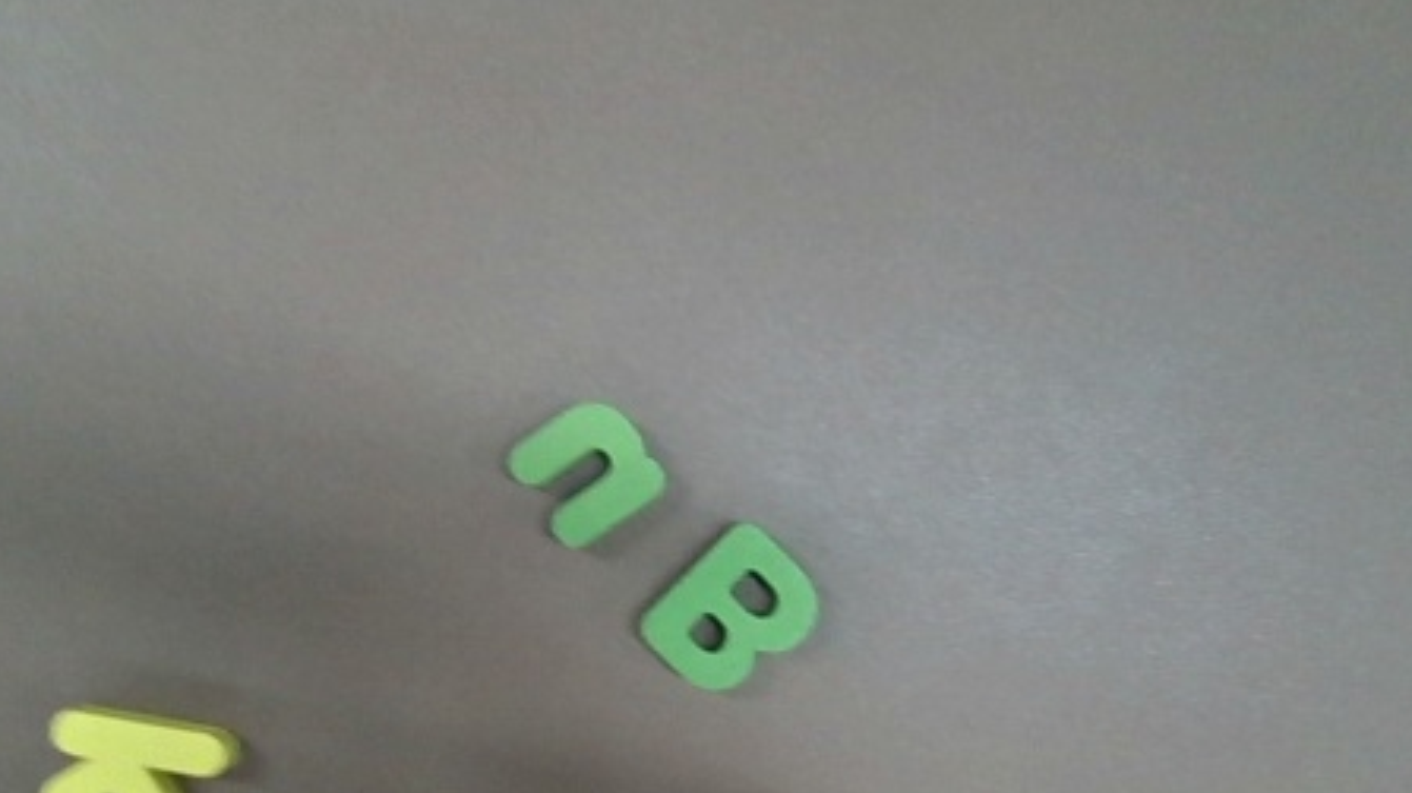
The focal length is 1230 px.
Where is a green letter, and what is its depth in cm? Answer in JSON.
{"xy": [702, 605], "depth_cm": 23.6}
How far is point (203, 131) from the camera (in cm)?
23.6
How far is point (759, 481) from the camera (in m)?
0.24
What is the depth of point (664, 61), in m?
0.24
